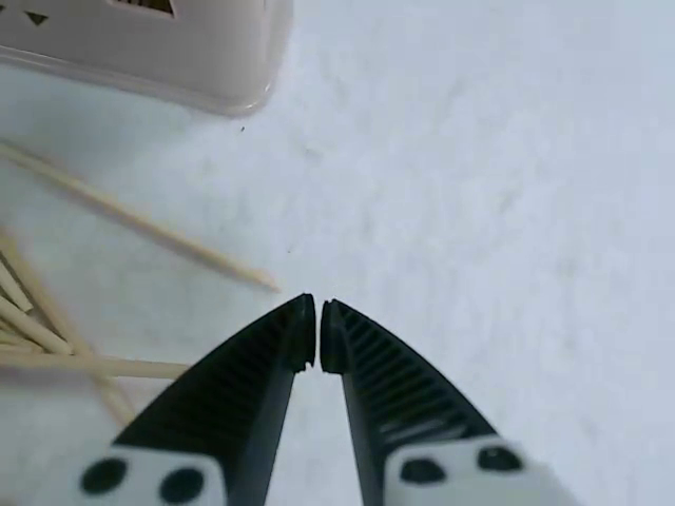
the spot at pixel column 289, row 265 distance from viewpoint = 20 cm
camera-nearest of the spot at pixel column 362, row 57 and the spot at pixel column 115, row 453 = the spot at pixel column 115, row 453
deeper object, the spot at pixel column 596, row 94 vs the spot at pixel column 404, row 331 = the spot at pixel column 596, row 94
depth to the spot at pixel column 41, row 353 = 18 cm
